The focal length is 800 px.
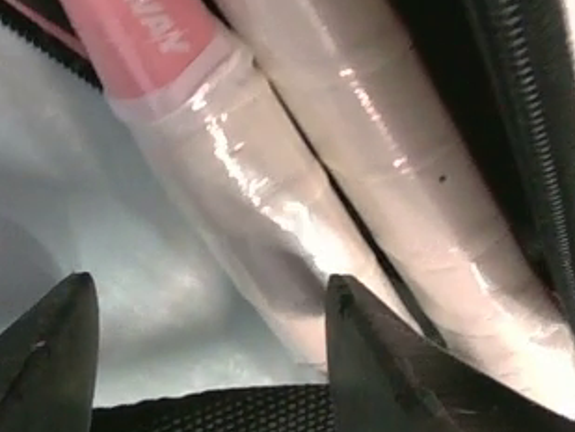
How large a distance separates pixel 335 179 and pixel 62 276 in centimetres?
5.4

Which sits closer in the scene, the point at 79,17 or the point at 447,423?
the point at 447,423

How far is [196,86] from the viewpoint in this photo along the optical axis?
0.404 feet

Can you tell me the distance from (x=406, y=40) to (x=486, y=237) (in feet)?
0.141

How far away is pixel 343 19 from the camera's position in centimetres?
12.6

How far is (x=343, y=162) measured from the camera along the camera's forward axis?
141mm

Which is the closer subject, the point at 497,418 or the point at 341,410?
the point at 497,418

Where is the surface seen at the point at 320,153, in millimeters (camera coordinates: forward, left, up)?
(141, -6, 11)

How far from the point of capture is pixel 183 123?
0.410 feet

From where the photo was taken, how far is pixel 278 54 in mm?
127

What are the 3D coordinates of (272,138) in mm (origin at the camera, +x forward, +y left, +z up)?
(133, 3, 13)

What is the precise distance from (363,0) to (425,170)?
0.033m

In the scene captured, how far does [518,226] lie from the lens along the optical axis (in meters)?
0.162

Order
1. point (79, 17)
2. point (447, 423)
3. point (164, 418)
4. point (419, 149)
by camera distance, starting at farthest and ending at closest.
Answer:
point (164, 418)
point (419, 149)
point (79, 17)
point (447, 423)

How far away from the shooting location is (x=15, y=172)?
0.138m

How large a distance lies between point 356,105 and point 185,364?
2.78 inches

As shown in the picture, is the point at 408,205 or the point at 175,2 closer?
the point at 175,2

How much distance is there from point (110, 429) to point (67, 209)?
4.5 centimetres

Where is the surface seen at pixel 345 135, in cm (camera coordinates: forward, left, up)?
(13.7, -0.9, 1.4)

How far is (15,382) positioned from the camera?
91mm

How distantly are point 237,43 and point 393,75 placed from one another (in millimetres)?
27

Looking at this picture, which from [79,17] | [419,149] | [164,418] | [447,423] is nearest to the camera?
[447,423]

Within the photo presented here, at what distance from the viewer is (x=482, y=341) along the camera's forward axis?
6.64 inches
